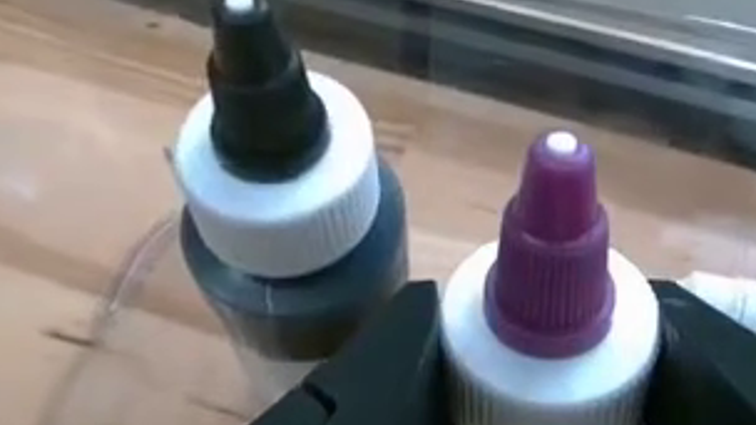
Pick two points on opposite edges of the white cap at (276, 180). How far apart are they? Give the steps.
Actual span ~ 2.7 cm
Endpoints: (187, 201), (376, 158)
Span in pixels = sqrt((376 - 187)**2 + (201 - 158)**2) = 194 px
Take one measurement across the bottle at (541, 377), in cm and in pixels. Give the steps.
Actual span ~ 2.2 cm
Endpoints: (449, 374), (647, 381)
Span in pixels = sqrt((647 - 449)**2 + (381 - 374)**2) = 198 px
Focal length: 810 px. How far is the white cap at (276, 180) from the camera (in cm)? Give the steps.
Distance = focal length * actual span / span in pixels = 810 * 2.7 / 194 = 11.3 cm
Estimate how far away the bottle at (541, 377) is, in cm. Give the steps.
Distance = focal length * actual span / span in pixels = 810 * 2.2 / 198 = 9.0 cm
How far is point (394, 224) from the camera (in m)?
0.13
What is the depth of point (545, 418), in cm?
8.7
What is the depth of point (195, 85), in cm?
24.2
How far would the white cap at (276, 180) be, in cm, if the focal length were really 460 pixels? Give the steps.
Distance = focal length * actual span / span in pixels = 460 * 2.7 / 194 = 6.4 cm
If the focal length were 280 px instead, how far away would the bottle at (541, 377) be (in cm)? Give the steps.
Distance = focal length * actual span / span in pixels = 280 * 2.2 / 198 = 3.1 cm
